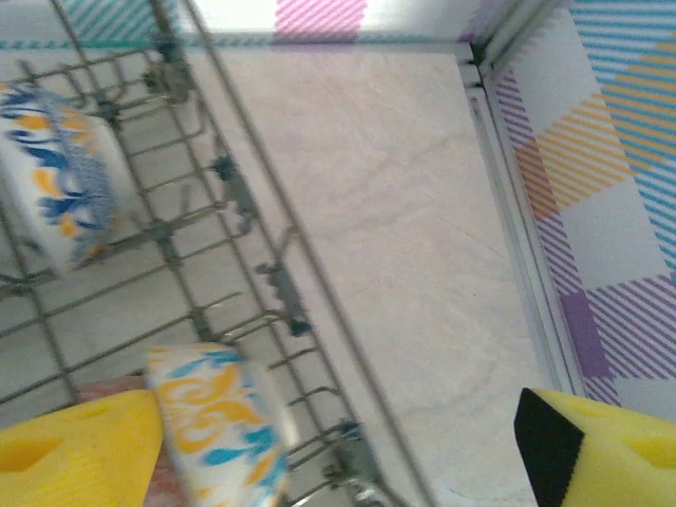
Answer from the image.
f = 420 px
Q1. Less than 0.7 m between the lens and the metal frame strip at (519, 232)? Answer yes or no.
A1. yes

Q2. Less than 0.2 m between the lens and point (407, 156)? Answer yes or no.
A2. no

Q3. Less than 0.038 m between the lens and point (161, 436)? Answer yes or no.
A3. no

Q4. Less than 1 m between the lens and point (264, 49)? Answer yes or no.
A4. yes

